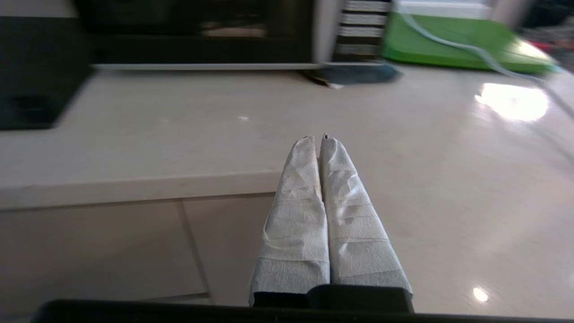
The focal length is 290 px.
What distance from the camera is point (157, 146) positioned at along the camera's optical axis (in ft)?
1.23

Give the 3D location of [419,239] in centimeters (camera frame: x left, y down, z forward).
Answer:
(-14.0, 8.2, 30.4)

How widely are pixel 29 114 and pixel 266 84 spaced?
0.35m

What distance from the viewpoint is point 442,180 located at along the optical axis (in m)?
0.37

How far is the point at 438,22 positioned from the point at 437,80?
0.27 metres

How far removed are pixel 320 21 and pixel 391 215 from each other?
1.037 feet

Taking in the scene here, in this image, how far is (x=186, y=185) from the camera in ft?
1.12

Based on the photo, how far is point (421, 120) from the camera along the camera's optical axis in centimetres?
45.0

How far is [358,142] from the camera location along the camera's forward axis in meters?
0.41

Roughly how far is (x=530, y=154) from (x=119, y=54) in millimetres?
622

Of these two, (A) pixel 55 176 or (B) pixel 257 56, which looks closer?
(A) pixel 55 176

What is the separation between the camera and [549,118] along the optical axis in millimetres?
457

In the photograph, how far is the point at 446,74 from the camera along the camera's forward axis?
1.837 feet

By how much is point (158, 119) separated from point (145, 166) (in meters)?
0.10

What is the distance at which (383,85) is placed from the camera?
1.728 ft

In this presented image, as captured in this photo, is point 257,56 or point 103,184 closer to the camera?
point 103,184

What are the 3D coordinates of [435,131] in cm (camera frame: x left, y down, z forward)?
(-22.2, -4.7, 43.3)

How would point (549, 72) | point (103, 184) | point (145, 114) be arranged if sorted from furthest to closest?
point (549, 72) → point (145, 114) → point (103, 184)

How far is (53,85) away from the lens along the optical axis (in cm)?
46.3

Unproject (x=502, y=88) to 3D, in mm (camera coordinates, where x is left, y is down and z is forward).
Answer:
(-393, -134, 521)

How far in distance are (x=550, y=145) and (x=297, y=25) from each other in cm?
41.5

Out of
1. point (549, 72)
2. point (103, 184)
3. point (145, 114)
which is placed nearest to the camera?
point (103, 184)
